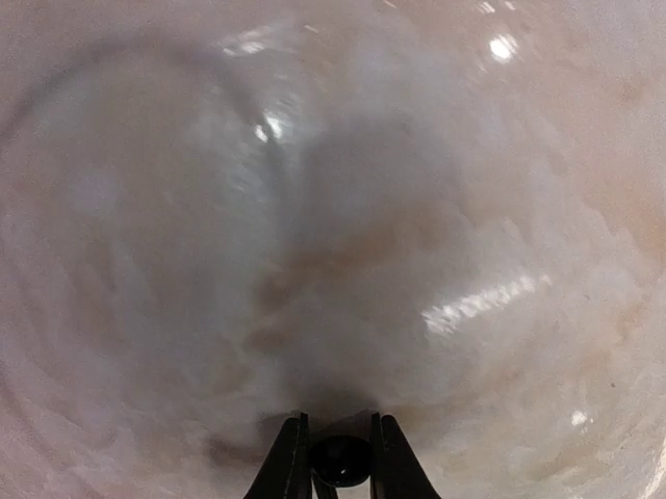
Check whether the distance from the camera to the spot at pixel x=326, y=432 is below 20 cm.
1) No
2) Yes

2

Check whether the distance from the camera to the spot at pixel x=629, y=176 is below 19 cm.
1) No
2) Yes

2

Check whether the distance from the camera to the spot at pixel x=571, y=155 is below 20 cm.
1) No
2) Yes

2

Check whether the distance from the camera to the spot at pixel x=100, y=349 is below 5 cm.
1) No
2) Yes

1

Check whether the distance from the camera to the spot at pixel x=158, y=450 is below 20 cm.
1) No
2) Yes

2

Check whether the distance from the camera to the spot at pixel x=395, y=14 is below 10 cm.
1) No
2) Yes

2

